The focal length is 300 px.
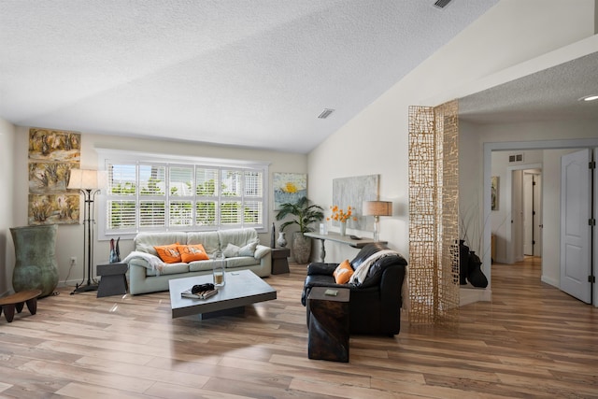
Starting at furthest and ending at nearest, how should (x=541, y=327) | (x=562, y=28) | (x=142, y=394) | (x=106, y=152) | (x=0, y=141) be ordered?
(x=106, y=152)
(x=0, y=141)
(x=541, y=327)
(x=562, y=28)
(x=142, y=394)

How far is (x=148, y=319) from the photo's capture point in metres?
3.47

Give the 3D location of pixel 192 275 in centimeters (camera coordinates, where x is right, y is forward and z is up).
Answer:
(-166, 470, -119)

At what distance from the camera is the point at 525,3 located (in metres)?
2.91

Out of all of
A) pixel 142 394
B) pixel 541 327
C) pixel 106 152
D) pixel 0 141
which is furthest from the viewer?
pixel 106 152

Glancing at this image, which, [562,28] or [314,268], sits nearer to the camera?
[562,28]

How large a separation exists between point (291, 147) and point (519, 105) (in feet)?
13.1

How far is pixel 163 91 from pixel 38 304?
3226 mm

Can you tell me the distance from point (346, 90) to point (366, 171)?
4.49 ft

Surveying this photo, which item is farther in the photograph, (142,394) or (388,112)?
(388,112)

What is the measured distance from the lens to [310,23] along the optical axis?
118 inches

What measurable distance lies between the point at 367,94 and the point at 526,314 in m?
3.61

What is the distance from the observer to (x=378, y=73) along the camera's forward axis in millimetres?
4078

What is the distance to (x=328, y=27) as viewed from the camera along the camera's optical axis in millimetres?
3094

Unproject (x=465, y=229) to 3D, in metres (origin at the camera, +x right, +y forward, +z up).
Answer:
(2.32, 4.16, -0.42)

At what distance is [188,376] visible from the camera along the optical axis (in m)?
2.32

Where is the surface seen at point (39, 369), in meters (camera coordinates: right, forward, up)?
(-2.09, 2.41, -1.37)

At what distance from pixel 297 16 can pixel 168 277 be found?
3894 millimetres

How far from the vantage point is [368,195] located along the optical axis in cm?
492

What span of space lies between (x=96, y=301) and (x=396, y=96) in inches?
201

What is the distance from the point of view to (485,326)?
10.8 ft

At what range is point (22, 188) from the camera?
4422 mm
